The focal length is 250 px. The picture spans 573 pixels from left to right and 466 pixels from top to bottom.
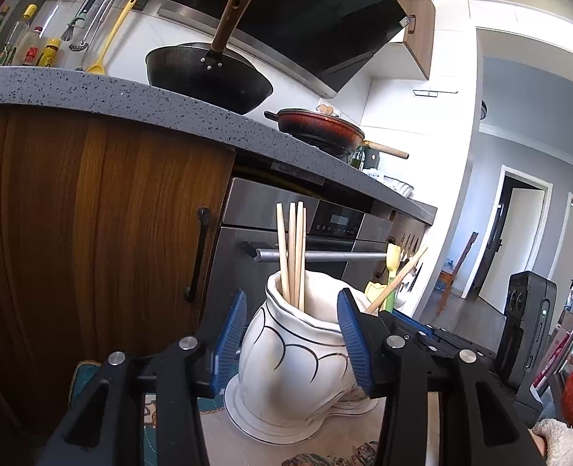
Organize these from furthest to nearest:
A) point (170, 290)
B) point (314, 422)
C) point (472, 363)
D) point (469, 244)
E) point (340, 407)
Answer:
point (469, 244), point (170, 290), point (340, 407), point (314, 422), point (472, 363)

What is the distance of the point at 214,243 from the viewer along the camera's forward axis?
1.232 feet

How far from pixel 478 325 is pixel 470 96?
235.1 centimetres

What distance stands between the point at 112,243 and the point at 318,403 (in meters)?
0.299

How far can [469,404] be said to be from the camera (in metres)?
0.044

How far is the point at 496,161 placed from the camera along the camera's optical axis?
8.241ft

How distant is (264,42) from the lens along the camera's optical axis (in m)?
0.752

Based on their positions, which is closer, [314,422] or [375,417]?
[314,422]

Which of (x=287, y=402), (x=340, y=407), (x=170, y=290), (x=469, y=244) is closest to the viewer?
(x=287, y=402)

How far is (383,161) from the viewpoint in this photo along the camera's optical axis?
1.250 meters

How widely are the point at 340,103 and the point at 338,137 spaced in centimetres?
63.0

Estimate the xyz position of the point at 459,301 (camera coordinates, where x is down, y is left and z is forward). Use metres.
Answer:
(0.917, -2.329, 2.666)

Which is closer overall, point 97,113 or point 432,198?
point 97,113

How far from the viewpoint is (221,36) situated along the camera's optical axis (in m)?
0.319

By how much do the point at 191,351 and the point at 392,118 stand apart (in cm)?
146.5

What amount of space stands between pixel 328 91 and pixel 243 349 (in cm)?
118.9

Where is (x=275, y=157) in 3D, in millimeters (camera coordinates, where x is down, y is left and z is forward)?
(-112, 17, 357)

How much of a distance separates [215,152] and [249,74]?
0.923 ft

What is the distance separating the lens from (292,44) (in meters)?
0.791

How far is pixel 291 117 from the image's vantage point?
0.753 metres

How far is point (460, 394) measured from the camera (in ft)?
0.165

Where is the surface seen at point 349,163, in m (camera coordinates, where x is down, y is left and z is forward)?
(-0.329, -0.301, 1.122)

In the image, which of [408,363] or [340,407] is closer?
[408,363]
